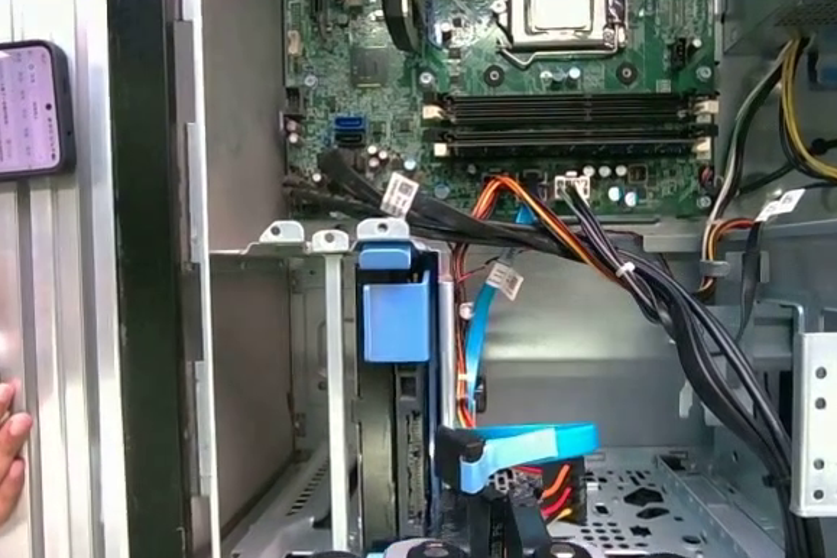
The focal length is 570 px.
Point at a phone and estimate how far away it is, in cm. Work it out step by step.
Pixel: (31, 90)
Opposite edges: (33, 41), (33, 175)
Span in the image = 175 − 41 = 134 px
Actual span ≈ 7.9 cm
Depth = focal length × actual span ÷ span in the image = 570 × 7.9 ÷ 134 = 33.6 cm
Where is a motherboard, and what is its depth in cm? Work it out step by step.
Pixel: (545, 61)
Opposite edges: (286, 77), (714, 77)
Span in the image = 714 − 286 = 428 px
Actual span ≈ 24.2 cm
Depth = focal length × actual span ÷ span in the image = 570 × 24.2 ÷ 428 = 32.2 cm
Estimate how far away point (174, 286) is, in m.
0.177
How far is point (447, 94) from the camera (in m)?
0.311
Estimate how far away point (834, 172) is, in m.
0.284
